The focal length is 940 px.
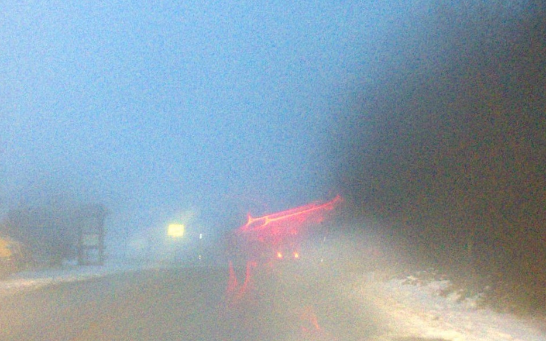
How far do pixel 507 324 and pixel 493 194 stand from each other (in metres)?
2.44

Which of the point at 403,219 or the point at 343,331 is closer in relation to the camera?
the point at 343,331

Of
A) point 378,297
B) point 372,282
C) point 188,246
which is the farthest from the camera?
point 188,246

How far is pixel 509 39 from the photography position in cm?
1366

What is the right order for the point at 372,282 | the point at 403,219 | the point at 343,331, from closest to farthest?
the point at 343,331, the point at 372,282, the point at 403,219

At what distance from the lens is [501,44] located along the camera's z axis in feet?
41.4

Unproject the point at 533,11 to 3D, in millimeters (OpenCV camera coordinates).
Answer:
(3688, -2139, 14064)

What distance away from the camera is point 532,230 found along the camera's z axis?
1412cm

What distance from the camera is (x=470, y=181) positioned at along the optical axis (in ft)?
50.2

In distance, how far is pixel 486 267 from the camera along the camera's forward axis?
2074 centimetres

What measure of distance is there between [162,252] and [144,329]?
49432 mm

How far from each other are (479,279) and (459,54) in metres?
6.70

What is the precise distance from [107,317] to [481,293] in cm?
701

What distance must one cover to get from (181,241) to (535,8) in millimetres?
51546

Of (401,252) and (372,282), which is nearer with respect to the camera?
(372,282)

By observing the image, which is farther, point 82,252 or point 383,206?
point 82,252

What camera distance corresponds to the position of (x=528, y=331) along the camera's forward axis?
1256cm

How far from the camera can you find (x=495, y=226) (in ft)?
52.8

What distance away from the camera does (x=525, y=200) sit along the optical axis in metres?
13.8

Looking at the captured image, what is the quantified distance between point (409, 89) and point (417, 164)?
3.82 ft

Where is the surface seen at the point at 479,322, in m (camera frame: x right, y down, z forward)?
(2.93, 2.07, 13.76)

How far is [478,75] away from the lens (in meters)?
14.2

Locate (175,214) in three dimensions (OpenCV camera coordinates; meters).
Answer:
(-6.53, 2.86, 63.24)
